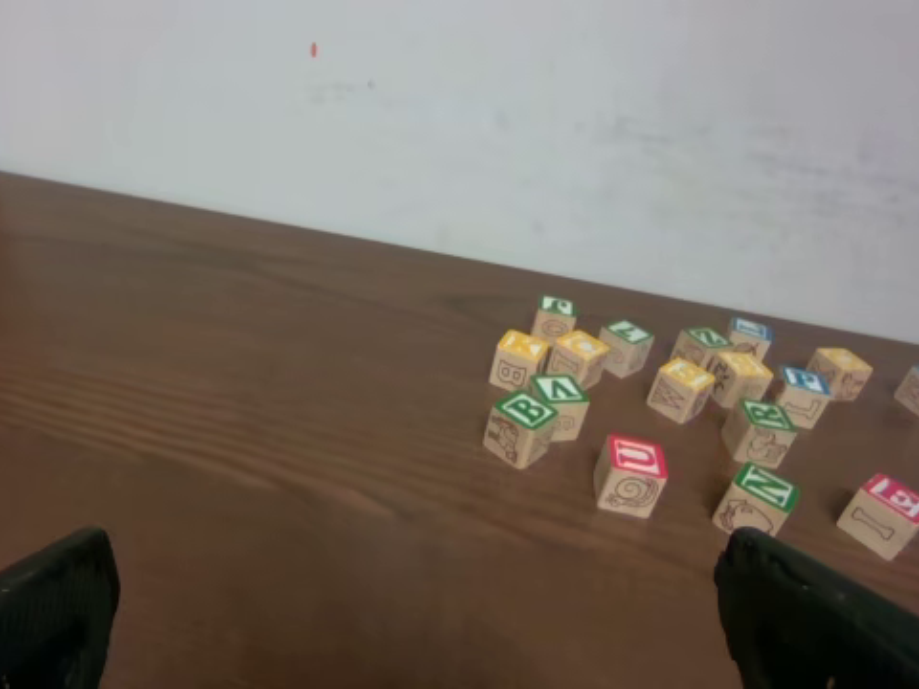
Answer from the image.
Comparing the cube located at 762,496 with the block located at 887,513, the fingertips are nearer to the cube.
